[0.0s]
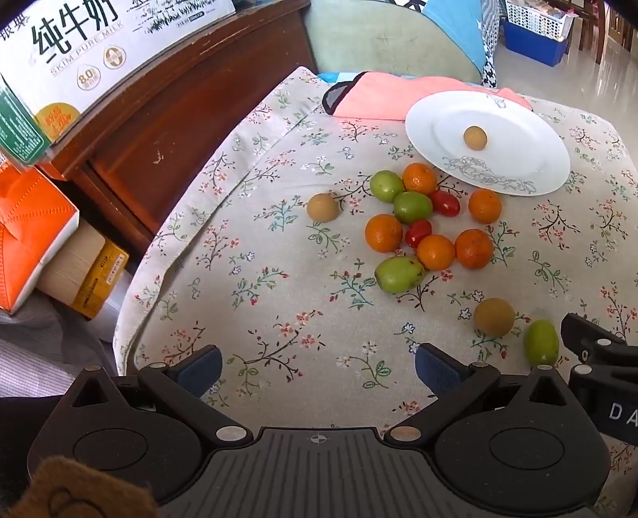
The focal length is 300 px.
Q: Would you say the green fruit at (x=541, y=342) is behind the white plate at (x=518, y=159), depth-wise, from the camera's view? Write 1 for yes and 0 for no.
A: 0
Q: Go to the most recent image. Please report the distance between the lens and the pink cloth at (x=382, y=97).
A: 34.2 centimetres
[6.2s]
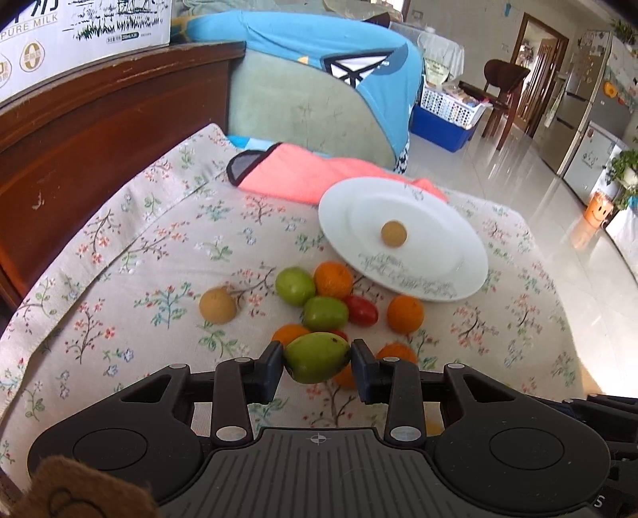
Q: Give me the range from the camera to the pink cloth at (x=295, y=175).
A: 35.3 centimetres
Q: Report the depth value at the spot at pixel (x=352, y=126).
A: 45.3 centimetres
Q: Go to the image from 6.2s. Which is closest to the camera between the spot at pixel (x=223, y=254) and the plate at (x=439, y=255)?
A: the spot at pixel (x=223, y=254)
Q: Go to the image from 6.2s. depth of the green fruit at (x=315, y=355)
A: 13.0 centimetres
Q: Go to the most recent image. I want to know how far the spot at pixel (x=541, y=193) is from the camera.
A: 164.4 centimetres
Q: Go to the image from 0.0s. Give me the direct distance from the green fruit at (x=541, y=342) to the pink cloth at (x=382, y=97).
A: 34.5 centimetres
